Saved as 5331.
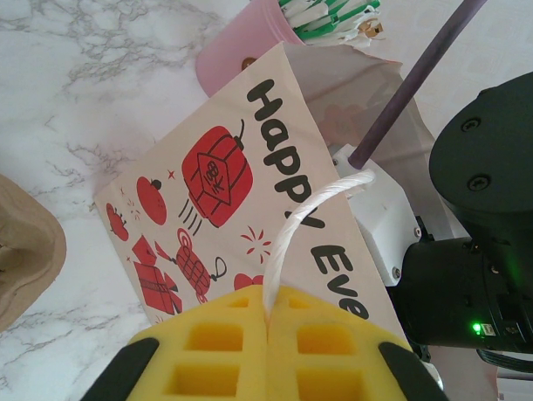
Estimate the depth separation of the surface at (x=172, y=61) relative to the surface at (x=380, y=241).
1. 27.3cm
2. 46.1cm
1.
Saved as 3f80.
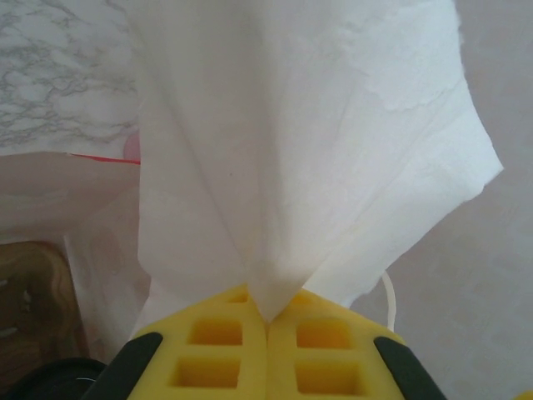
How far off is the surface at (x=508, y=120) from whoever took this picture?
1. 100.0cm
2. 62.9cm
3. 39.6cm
3.
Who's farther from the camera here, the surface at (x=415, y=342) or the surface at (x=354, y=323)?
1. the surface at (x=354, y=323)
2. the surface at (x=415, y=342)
2.
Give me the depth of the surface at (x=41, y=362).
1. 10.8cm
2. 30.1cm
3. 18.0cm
2.
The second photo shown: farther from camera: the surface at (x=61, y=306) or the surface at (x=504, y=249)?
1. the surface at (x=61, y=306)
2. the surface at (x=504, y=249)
2.
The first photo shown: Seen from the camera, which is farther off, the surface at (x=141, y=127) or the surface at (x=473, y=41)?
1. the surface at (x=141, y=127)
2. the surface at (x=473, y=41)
2.
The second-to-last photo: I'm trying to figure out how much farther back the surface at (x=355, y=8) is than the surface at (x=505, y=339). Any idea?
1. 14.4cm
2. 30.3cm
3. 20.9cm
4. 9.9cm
3.
